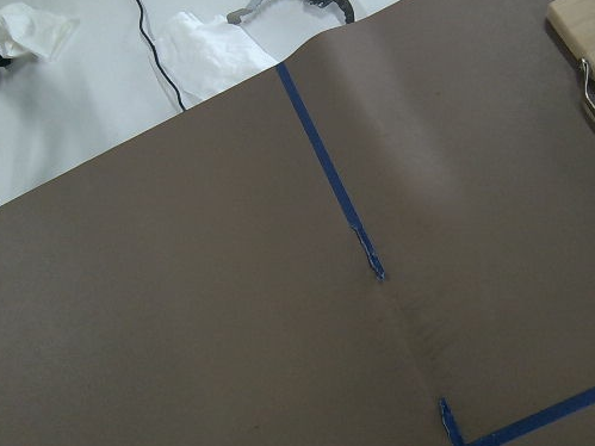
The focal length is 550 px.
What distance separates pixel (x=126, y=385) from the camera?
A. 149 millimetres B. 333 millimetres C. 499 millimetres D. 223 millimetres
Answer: C.
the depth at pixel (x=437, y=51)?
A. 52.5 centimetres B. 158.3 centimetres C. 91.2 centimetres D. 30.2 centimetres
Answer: A.
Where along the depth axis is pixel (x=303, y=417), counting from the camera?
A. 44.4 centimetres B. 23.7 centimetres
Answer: A.
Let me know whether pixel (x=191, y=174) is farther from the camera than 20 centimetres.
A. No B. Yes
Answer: B.
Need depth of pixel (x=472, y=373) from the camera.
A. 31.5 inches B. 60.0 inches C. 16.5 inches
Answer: C.
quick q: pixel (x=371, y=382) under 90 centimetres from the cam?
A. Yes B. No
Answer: A.
